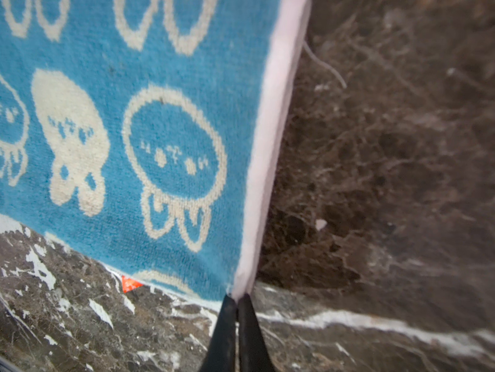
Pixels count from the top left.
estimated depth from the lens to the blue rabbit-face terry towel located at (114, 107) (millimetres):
89
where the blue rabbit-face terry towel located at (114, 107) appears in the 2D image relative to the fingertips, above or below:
above
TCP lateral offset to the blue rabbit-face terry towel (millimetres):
left by 51
